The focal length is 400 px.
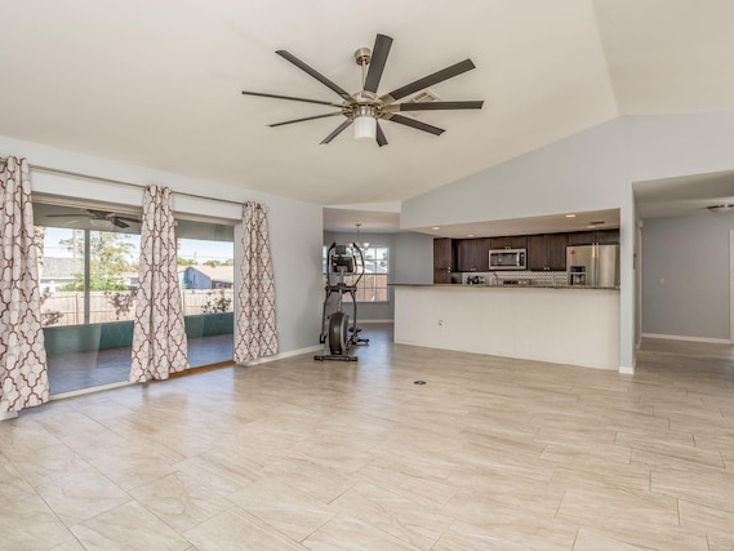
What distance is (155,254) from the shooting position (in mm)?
4449

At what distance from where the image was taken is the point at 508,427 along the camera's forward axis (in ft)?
10.7

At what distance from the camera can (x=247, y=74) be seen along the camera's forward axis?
10.1ft

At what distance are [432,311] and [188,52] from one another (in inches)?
204

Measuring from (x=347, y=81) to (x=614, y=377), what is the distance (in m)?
4.48

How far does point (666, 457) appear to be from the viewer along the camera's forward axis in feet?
8.87

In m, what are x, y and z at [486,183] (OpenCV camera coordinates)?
(1.80, -1.37, 6.02)

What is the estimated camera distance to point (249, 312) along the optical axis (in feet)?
18.0

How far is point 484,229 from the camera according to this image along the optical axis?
275 inches

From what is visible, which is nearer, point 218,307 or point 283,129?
point 283,129

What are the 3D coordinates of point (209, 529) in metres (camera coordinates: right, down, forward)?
(-0.77, 1.24, 1.96)

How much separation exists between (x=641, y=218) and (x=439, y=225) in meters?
4.35

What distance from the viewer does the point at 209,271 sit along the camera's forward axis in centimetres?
542

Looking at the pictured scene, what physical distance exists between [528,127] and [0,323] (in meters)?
5.65

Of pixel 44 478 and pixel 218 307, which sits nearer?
pixel 44 478

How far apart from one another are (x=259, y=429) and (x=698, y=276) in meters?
8.32

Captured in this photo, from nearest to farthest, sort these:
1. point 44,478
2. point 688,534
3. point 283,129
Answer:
1. point 688,534
2. point 44,478
3. point 283,129

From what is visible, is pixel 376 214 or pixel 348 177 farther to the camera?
pixel 376 214

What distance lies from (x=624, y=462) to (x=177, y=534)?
2694 mm

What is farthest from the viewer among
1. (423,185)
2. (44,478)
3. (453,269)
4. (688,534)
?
(453,269)

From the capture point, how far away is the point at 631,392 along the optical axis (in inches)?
165

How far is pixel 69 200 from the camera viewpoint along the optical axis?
3.99 metres

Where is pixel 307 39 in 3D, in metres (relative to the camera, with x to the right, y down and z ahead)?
(-0.41, -1.65, 2.81)
